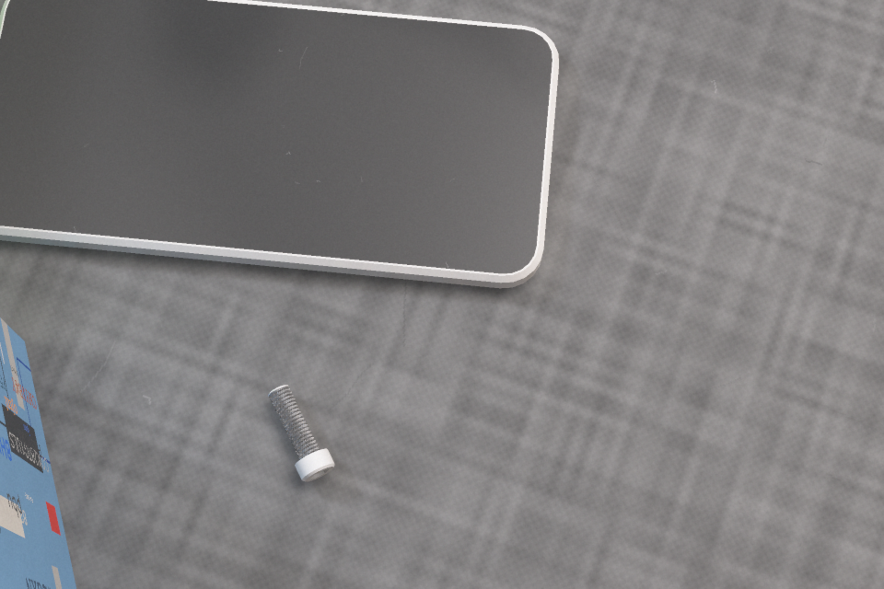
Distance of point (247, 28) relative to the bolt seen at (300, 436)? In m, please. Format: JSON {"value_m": 0.116}
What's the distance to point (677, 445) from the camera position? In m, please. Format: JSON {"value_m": 0.384}
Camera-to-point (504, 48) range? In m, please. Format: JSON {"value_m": 0.408}
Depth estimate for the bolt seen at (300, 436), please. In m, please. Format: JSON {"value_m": 0.378}
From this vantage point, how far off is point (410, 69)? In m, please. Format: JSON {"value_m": 0.406}
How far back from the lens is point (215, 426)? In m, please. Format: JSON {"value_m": 0.385}
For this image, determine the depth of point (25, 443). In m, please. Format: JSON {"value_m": 0.359}
